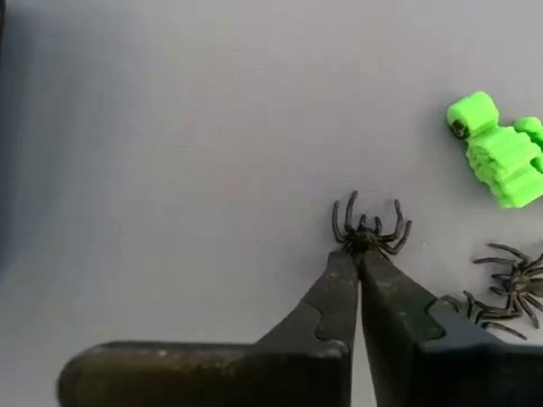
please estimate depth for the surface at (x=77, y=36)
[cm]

10.2

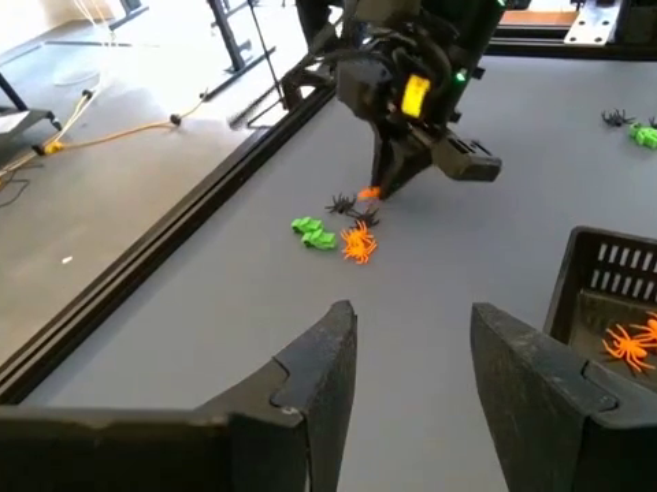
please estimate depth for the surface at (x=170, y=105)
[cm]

292.3

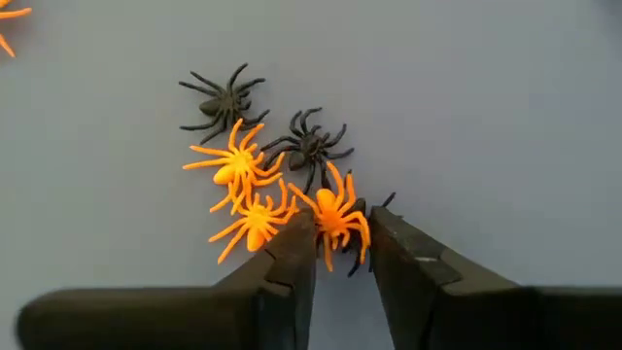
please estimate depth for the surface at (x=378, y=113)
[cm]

12.4

